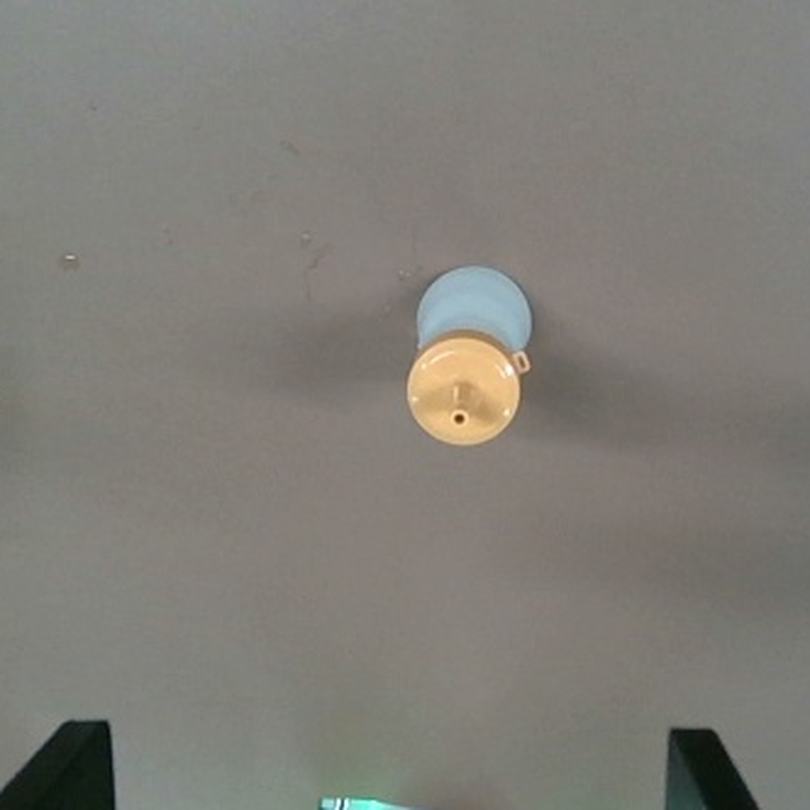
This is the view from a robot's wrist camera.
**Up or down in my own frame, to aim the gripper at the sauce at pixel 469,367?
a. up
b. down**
a.

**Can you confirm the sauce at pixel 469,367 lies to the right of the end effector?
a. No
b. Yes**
b.

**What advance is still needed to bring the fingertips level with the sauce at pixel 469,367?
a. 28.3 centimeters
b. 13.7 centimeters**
a.

